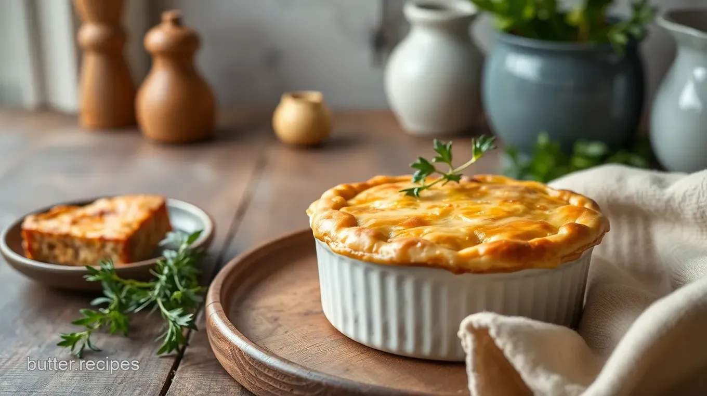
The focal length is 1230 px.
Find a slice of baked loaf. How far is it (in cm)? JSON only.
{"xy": [96, 231], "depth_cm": 72.7}
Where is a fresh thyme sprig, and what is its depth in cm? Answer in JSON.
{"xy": [143, 296], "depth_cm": 68.4}
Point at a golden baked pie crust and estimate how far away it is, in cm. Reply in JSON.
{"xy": [457, 223], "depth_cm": 62.7}
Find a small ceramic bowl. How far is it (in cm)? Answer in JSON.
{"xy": [438, 300], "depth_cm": 60.2}
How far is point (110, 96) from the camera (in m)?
1.08
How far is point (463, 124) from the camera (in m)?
1.06
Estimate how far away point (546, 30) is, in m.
0.95
